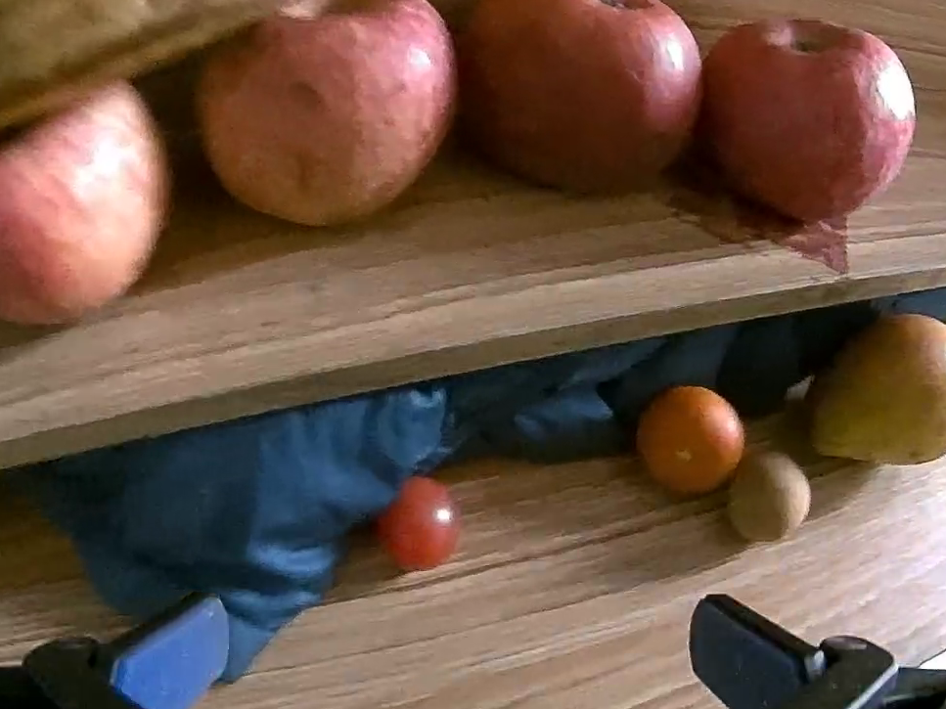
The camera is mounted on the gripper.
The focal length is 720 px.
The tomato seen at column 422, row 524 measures 0.8 inches across.
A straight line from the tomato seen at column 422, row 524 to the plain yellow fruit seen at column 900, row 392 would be 6.1 inches long.
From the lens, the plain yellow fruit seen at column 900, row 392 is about 7.9 inches away.
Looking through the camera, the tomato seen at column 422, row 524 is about 7.7 inches away.
